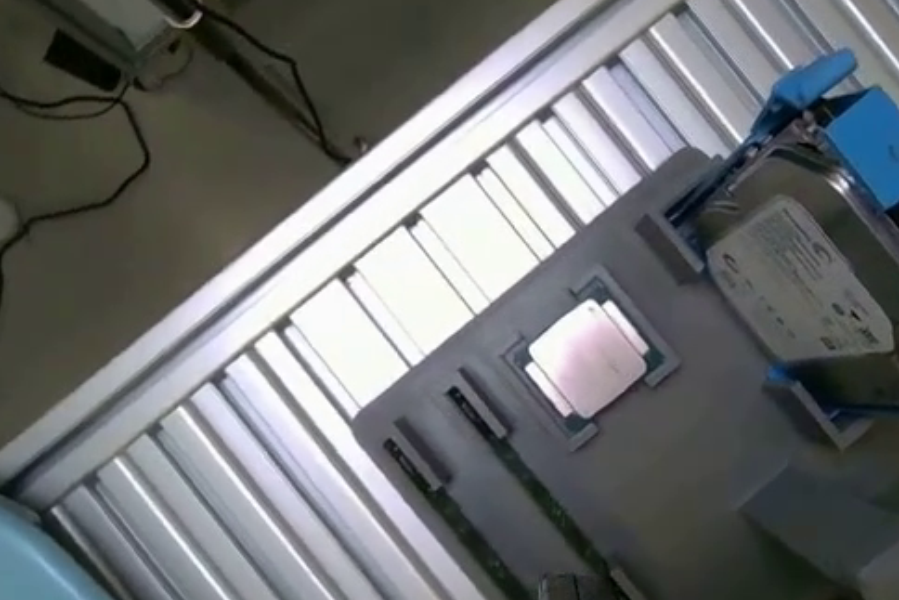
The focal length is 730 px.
In the real world, how wide is the square silver processor chip at (587, 357) (millimetres)? Reply in plain English. -> I'd estimate 48 mm.
